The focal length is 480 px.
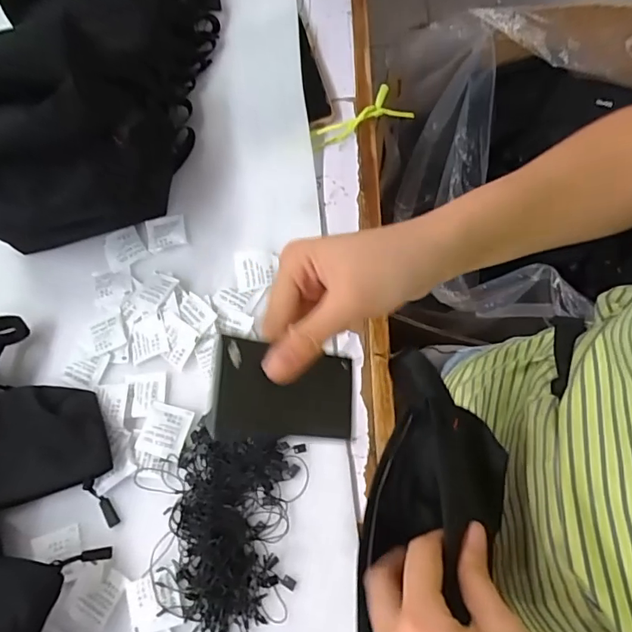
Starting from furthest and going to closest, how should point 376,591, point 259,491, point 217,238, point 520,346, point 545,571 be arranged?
1. point 217,238
2. point 520,346
3. point 259,491
4. point 545,571
5. point 376,591

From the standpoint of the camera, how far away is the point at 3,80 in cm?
38.2

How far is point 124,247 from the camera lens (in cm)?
48.4

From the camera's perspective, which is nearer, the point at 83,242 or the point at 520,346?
the point at 520,346

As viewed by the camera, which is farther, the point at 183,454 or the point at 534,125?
the point at 534,125

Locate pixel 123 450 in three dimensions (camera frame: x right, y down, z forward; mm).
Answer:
(-165, 115, 405)

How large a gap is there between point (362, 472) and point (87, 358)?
272 millimetres

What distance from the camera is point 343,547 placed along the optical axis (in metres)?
0.361

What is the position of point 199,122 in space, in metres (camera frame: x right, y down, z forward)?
(-0.126, -0.209, 0.522)

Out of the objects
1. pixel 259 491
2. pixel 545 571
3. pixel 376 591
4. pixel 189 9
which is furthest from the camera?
pixel 189 9

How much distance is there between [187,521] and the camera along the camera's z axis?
0.376m

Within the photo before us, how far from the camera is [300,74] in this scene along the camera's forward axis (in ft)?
1.755

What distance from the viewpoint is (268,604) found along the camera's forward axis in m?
0.347

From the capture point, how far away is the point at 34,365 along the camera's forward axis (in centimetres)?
45.1

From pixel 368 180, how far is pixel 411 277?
0.264 metres

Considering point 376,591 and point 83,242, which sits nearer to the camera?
point 376,591

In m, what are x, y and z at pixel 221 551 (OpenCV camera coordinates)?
(-0.072, 0.179, 0.356)

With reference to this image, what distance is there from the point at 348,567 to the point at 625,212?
32.7 cm

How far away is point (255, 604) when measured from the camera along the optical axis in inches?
13.71

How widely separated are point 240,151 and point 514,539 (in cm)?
43.4

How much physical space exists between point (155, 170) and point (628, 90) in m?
0.806

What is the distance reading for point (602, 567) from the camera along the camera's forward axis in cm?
25.0

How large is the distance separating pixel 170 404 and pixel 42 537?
0.484 feet
